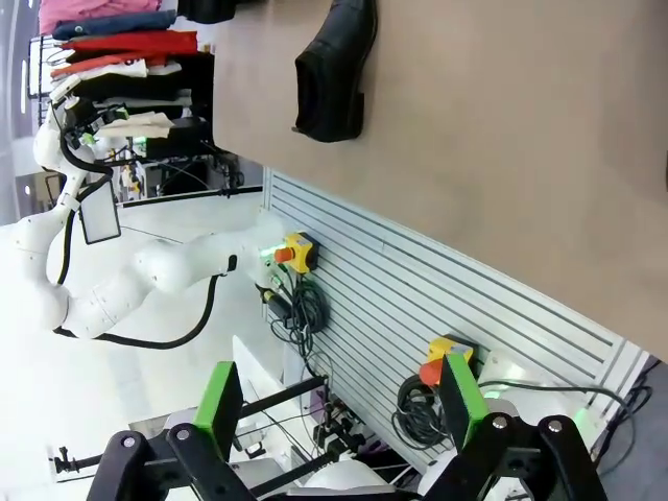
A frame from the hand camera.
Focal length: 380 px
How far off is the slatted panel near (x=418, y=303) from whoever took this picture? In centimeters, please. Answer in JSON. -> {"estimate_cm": 72.5}
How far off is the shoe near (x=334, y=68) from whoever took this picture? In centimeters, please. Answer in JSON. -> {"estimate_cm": 47.2}
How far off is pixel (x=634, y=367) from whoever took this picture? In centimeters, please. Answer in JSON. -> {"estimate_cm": 39.7}
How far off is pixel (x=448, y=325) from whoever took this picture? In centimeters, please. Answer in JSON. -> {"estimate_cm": 67.1}
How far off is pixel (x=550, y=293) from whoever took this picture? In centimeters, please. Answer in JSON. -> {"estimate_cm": 37.4}
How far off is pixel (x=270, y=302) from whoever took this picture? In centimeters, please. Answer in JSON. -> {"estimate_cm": 117.8}
